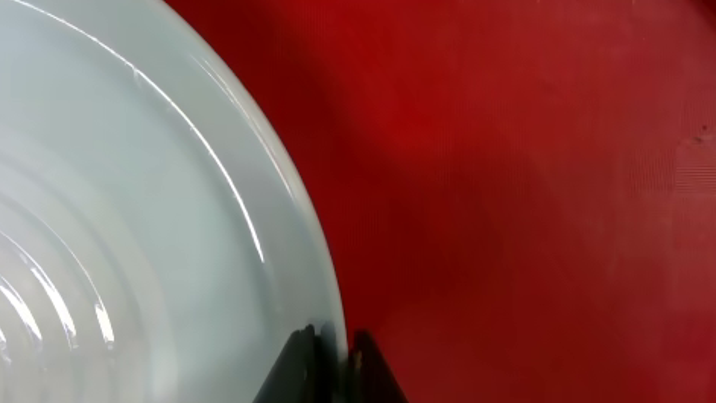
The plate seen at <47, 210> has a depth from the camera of 0.10m.
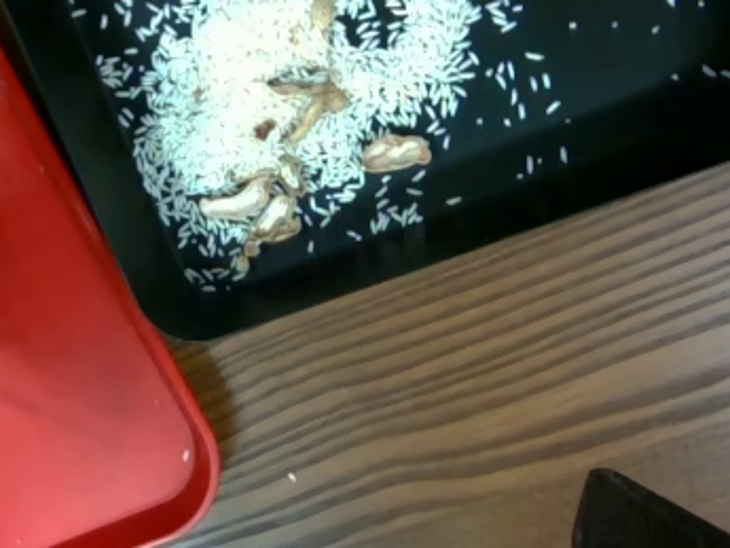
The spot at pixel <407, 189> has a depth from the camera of 0.30m.
